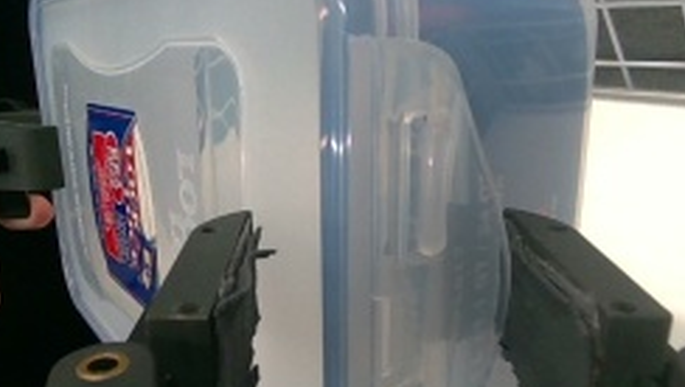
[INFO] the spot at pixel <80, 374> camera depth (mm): 63
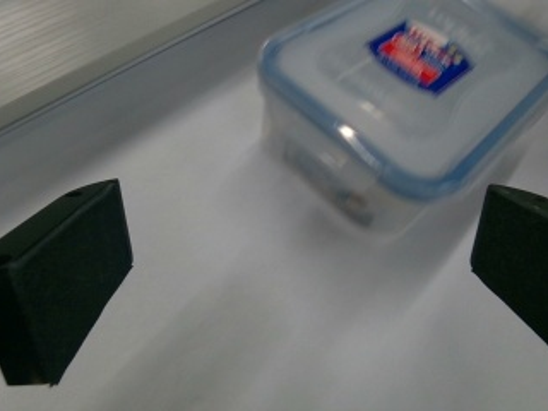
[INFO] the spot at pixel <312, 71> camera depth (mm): 139
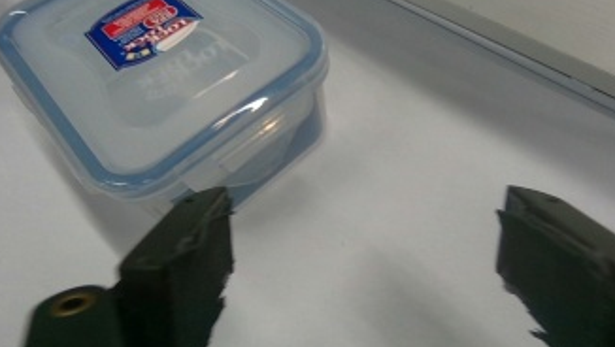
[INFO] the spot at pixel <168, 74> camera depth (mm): 144
